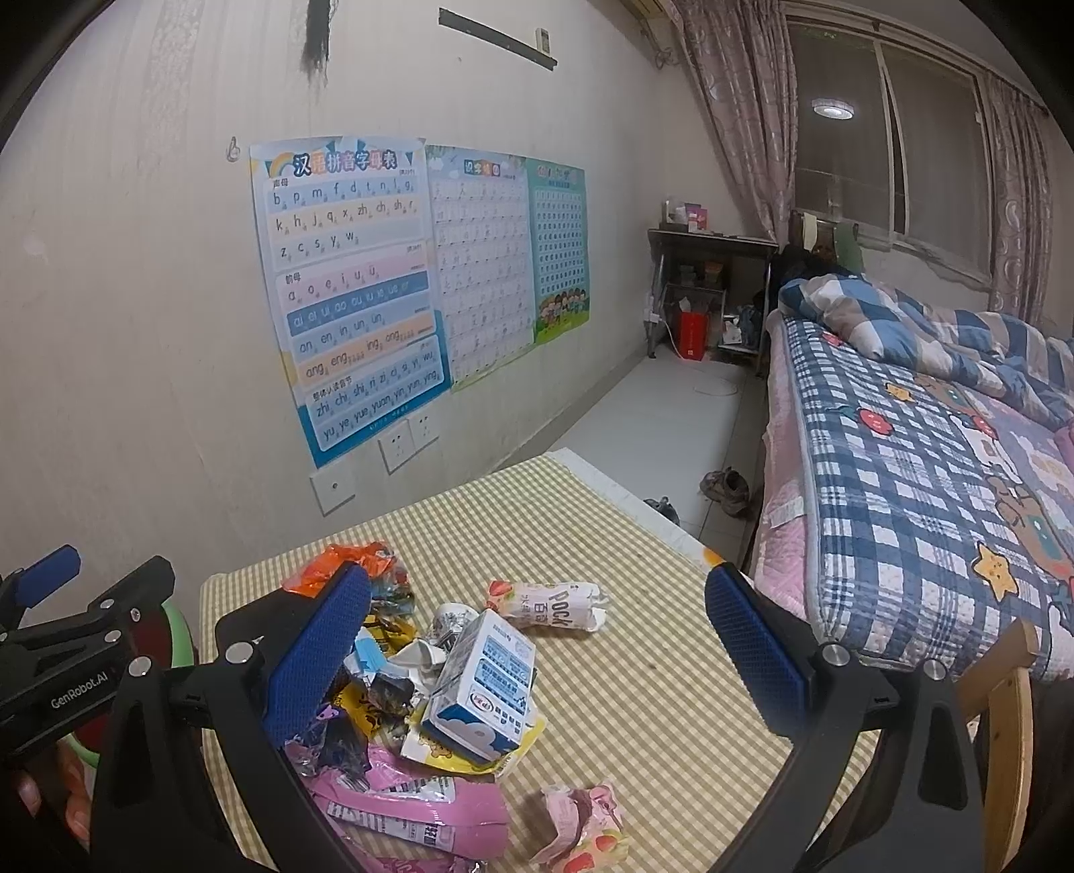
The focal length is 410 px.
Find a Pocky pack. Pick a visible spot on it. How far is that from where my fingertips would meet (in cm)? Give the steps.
Where the fingertips would meet: pixel (542, 568), depth ~ 12.9 cm
Pocky pack: pixel (548, 603), depth ~ 32.0 cm
Forward = object depth - fingertip depth = 32.0 - 12.9 = 19.1 cm
Right of the fingertips ~ 0.6 cm
Down from the fingertips ~ 8.4 cm
Distance = sqrt(forward**2 + right**2 + down**2) = sqrt(19.1**2 + 0.6**2 + 8.4**2) = 20.9 cm
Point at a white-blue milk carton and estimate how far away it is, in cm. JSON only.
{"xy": [484, 685], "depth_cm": 22.1}
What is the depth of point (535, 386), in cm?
131.5
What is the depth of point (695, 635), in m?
0.32
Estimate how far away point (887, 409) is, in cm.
57.6
